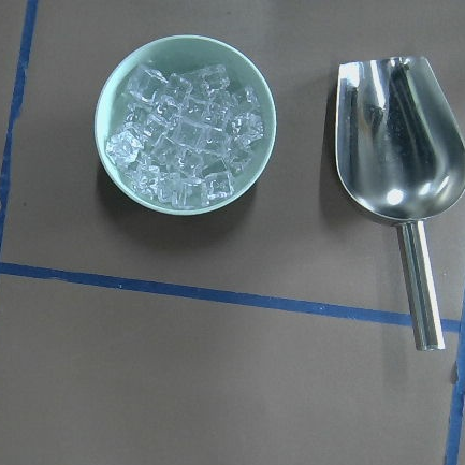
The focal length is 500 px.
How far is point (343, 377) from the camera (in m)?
0.412
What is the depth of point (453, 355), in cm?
40.8
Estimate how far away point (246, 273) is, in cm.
42.0
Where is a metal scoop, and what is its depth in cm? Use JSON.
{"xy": [403, 158], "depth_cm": 39.5}
